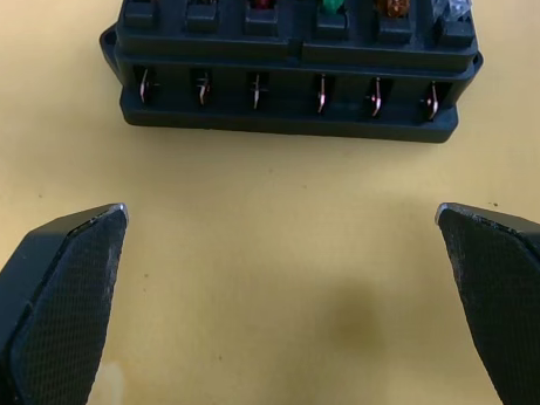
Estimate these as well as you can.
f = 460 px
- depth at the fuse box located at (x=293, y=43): 0.11 m
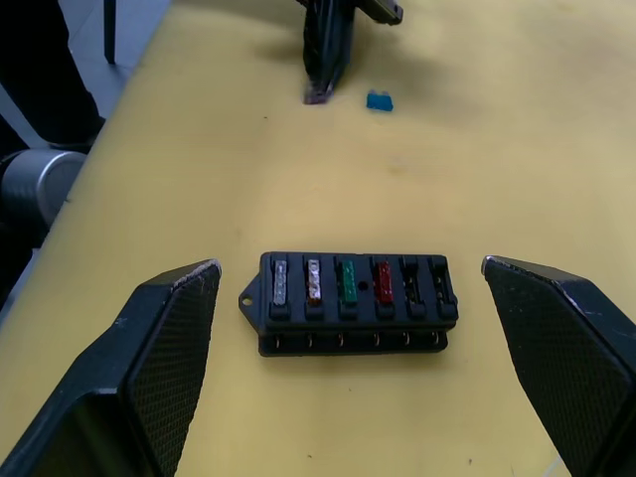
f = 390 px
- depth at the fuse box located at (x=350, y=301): 0.17 m
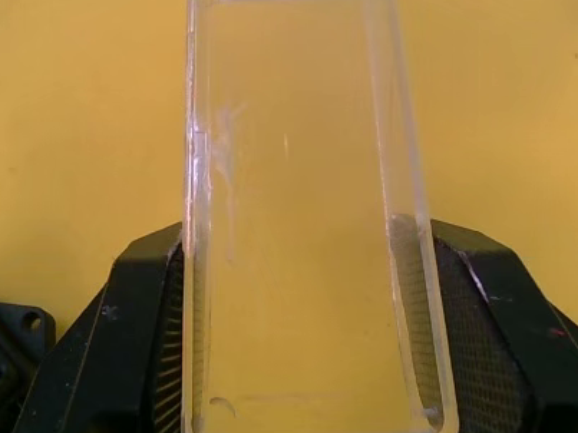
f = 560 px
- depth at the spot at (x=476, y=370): 0.07 m
